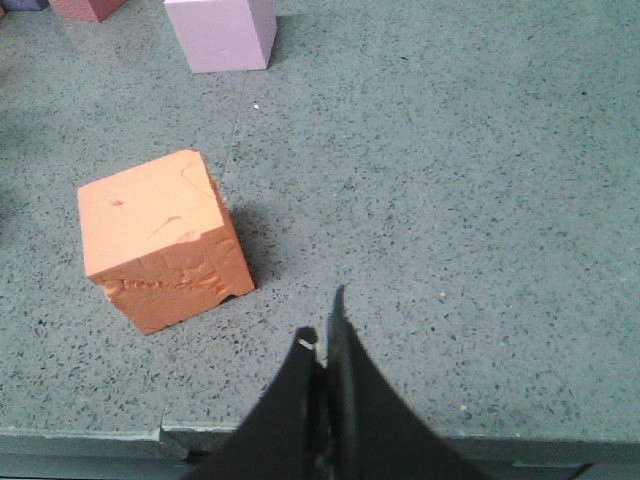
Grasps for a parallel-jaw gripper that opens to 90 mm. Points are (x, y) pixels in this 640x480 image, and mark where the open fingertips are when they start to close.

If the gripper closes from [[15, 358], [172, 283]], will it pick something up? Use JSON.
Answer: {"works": false, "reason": "finger_hits_object"}

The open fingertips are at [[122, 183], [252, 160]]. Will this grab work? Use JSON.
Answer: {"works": false, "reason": "slips"}

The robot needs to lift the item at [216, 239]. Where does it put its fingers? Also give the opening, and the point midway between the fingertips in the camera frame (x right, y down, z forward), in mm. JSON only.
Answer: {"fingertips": [[93, 290], [240, 197]], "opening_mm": 88, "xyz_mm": [-77, 7, 259]}

